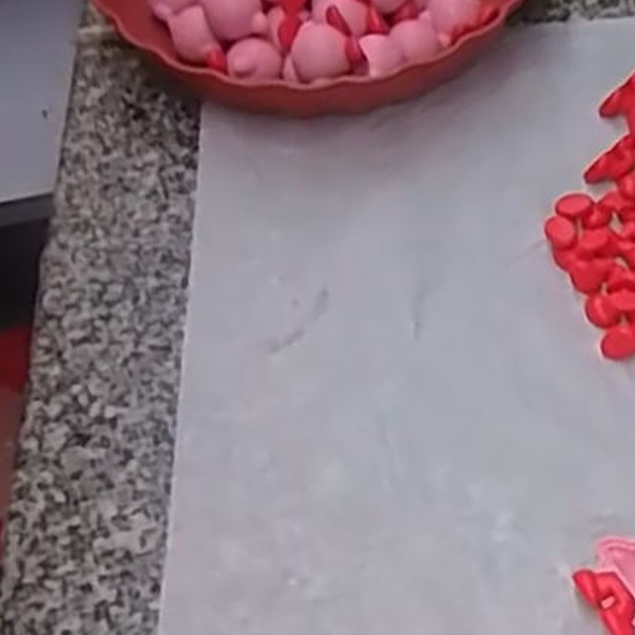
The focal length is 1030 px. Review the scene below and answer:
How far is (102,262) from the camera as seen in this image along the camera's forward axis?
49.0 centimetres

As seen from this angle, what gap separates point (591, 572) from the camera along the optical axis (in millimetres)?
372

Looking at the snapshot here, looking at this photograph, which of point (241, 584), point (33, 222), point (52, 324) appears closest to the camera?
point (241, 584)

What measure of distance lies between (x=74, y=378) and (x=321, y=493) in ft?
0.404

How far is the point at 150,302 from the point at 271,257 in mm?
58

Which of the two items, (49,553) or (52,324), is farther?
(52,324)

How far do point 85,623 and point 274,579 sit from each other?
2.77 inches

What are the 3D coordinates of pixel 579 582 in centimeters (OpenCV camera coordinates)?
(9.5, 9.6, 37.1)

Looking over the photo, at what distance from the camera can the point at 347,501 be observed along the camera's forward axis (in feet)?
1.330

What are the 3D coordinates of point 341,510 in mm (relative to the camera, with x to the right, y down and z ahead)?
(10, 75, 405)

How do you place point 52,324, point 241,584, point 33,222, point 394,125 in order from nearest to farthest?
point 241,584, point 52,324, point 394,125, point 33,222

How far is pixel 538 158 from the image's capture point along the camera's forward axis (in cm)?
49.4

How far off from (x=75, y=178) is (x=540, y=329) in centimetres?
24.3

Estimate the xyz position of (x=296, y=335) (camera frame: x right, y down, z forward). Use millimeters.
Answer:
(-9, 8, 453)

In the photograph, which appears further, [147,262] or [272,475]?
[147,262]

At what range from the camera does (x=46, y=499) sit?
0.426 meters

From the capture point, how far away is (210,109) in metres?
0.525

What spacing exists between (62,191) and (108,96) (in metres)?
0.066

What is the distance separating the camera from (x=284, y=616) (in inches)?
15.17

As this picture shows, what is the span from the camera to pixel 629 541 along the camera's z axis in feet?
1.222

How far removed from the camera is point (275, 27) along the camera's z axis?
20.85 inches

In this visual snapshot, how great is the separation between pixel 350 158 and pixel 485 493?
0.192 metres
